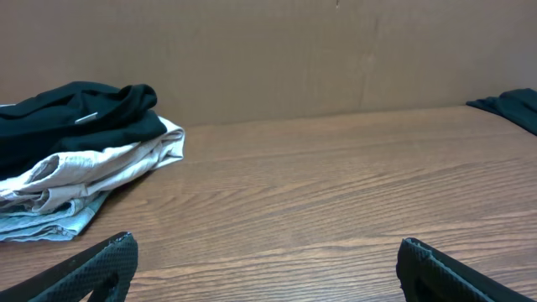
How far ahead of the fingertips, in the direction they point, is the black cloth seen at (39, 130)? (Unit: cm)
22.6 centimetres
How far do I need to slide sideways to line up with the black cloth seen at (39, 130)? (Unit: cm)
Left: 27.1 centimetres
